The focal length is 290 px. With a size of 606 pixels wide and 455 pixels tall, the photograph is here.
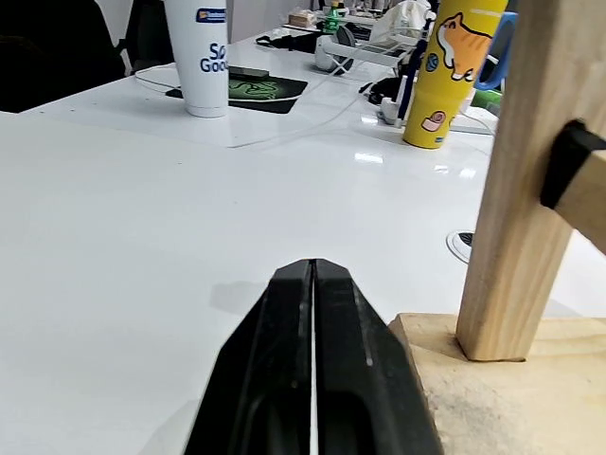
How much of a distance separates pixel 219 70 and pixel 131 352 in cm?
43.4

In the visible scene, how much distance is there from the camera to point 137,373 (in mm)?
158

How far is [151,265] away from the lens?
218 mm

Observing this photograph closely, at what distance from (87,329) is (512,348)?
0.23 metres

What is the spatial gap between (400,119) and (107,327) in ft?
1.64

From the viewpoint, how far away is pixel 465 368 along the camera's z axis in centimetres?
12.7

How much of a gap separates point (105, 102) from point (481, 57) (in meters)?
0.58

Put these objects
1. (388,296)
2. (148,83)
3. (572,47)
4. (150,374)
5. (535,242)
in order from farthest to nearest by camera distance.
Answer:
(148,83) > (388,296) > (150,374) > (535,242) > (572,47)

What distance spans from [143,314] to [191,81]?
1.302 ft

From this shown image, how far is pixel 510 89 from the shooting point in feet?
0.30

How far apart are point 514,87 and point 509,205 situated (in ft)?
0.12

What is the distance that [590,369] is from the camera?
0.447 ft

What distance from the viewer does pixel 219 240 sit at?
0.25 meters

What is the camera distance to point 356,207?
312mm

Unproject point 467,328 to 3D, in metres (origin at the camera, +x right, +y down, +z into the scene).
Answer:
(0.071, 0.036, 0.130)

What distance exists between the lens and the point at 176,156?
0.36 metres

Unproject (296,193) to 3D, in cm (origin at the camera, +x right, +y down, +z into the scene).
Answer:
(-1.4, -6.1, 32.0)

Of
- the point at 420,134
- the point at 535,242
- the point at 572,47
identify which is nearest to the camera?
the point at 572,47

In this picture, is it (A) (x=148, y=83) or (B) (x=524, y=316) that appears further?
(A) (x=148, y=83)

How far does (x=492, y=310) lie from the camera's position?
11.9cm

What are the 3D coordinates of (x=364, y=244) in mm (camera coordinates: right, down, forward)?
(51, -4, 265)

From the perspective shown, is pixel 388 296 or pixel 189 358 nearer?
pixel 189 358

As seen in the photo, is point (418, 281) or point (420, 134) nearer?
point (418, 281)
